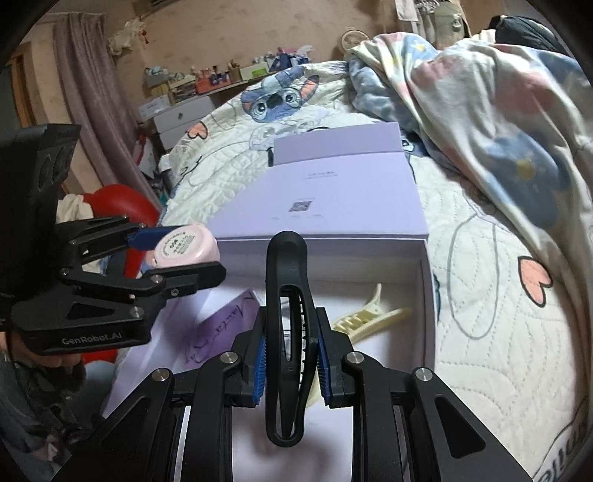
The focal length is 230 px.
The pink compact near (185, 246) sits 144 mm from the camera.
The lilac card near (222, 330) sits 180 mm from the camera.
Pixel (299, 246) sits 120 mm from the camera.
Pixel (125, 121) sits 1114 mm from the camera.
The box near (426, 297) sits 129 mm from the camera.
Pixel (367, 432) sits 44 mm from the camera.
